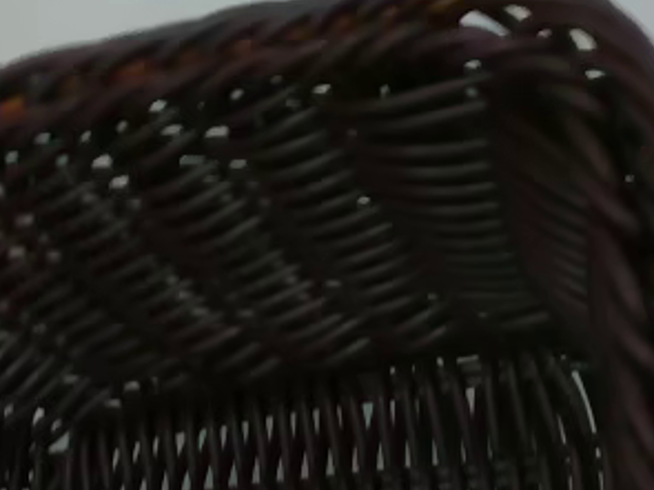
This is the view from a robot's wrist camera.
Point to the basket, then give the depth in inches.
<276, 422>, 14.0 in

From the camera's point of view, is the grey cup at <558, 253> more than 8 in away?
The camera can't see the grey cup from here.

